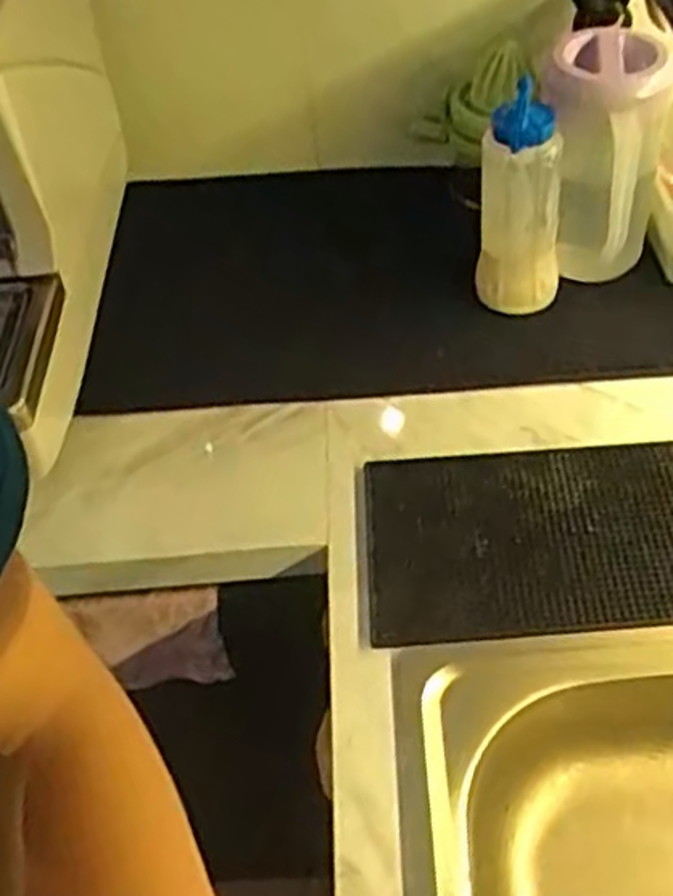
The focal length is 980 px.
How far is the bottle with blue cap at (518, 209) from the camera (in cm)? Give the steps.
Opposite edges: (524, 74), (519, 316)
Real size ≈ 22.6 cm
Size in the image = √((524 − 519)² + (316 − 74)²) = 242 px
Depth = focal length × real size ÷ size in the image = 980 × 22.6 ÷ 242 = 91.5 cm
